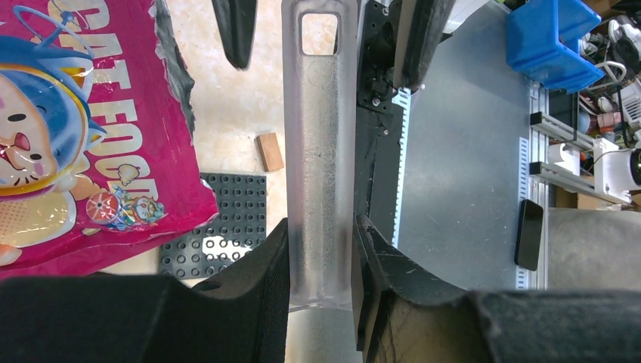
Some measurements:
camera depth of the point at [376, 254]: 9.7 cm
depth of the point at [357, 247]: 11.0 cm
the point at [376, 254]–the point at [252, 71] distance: 41.7 cm
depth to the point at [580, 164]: 88.3 cm
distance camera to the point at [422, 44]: 9.2 cm
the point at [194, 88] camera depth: 41.6 cm
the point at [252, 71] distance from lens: 45.6 cm
